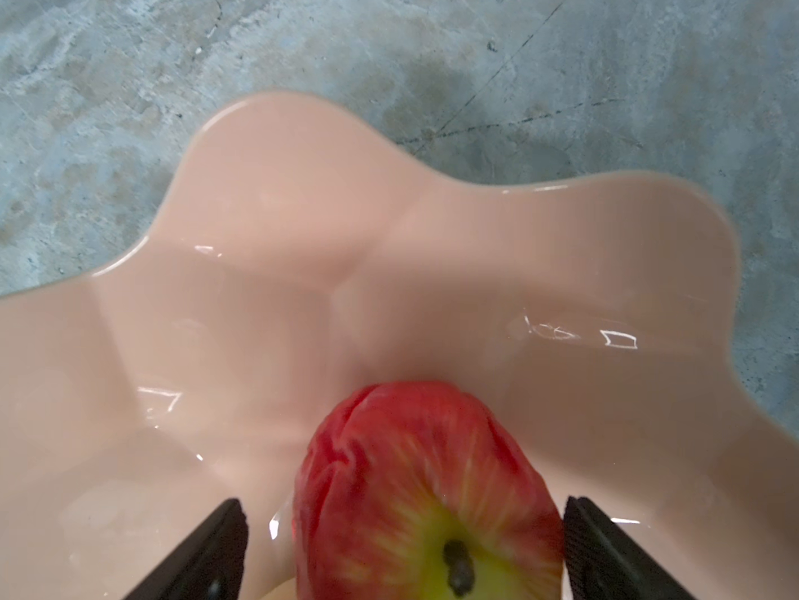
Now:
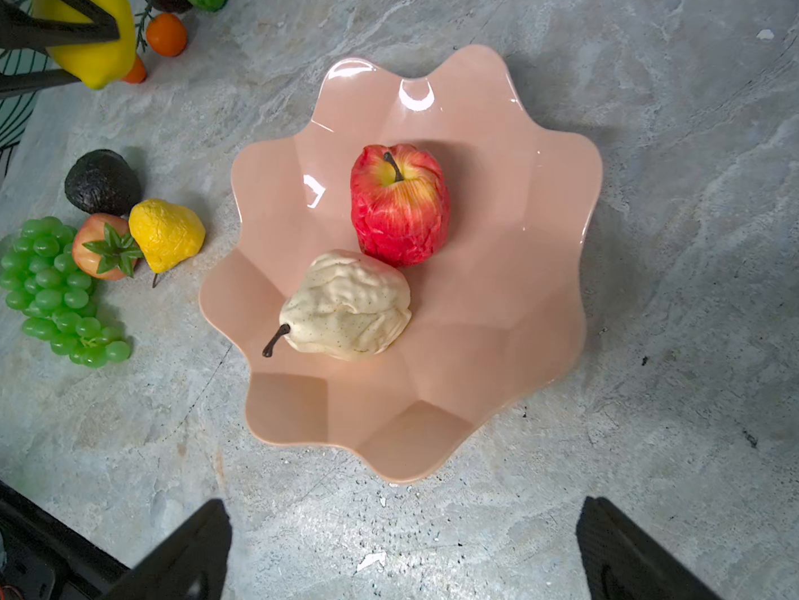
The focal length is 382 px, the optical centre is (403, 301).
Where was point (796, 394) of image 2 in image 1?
out of view
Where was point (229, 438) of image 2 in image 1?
out of view
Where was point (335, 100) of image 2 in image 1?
[236, 201]
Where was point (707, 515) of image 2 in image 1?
out of view
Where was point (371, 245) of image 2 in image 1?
out of view
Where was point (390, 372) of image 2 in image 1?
out of view
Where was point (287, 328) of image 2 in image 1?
out of view
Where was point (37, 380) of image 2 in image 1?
out of view
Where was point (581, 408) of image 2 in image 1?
out of view
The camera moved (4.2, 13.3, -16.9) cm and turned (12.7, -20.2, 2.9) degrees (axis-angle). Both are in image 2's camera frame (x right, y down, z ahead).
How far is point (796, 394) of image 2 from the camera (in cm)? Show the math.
Same point in image 1: out of view, so can't triangulate
Depth by eye: about 20.0 cm
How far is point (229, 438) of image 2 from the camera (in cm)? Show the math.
Same point in image 1: out of view, so can't triangulate
Depth by eye: about 30.6 cm
